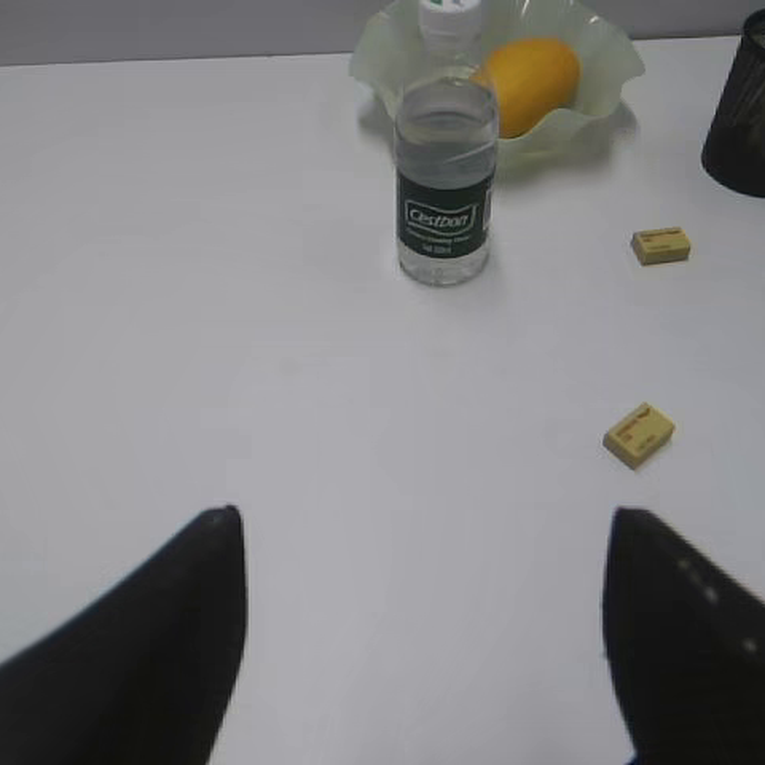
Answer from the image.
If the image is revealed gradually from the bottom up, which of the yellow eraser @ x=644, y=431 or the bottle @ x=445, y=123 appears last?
The bottle.
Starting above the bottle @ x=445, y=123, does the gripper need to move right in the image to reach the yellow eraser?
Yes.
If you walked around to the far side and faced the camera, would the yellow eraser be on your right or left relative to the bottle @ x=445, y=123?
Left.
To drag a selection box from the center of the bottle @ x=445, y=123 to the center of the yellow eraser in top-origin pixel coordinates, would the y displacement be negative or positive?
Positive.
